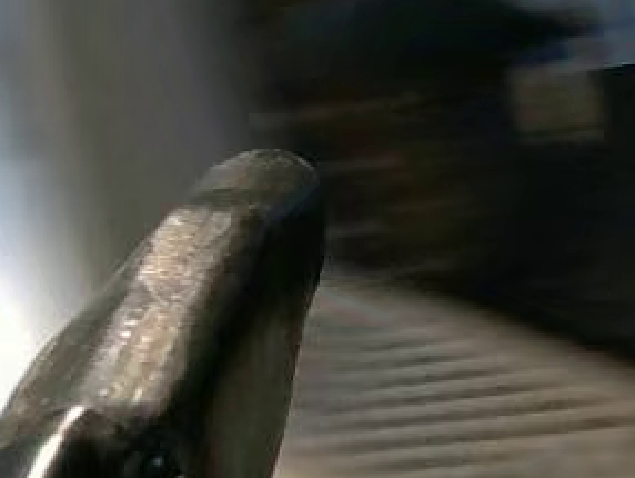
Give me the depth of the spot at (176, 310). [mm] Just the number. 67
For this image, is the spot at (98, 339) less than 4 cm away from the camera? No
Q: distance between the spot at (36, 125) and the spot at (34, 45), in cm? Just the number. 2.1
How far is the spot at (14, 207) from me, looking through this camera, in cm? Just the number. 23.8
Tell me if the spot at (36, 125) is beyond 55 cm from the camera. No
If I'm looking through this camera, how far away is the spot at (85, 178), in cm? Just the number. 25.0
